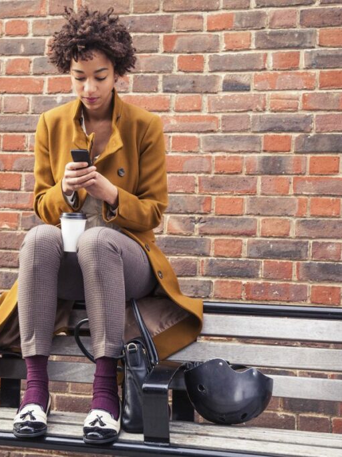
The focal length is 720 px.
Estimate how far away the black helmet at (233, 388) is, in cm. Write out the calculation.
Edges: (184, 384), (273, 384)
Physical size: about 26.8 cm
Size in the image = 273 - 184 = 89 px
Distance from the camera = focal length * physical size / size in the image = 720 * 26.8 / 89 = 216.8 cm
